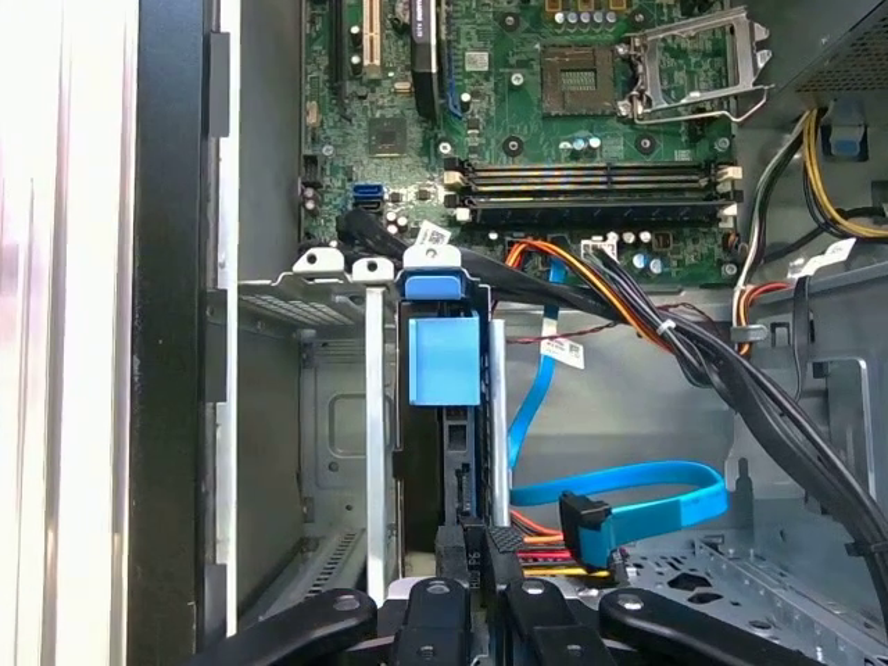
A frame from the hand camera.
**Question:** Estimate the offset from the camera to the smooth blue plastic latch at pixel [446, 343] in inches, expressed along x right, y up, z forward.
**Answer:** 0.1, 0.0, 6.4

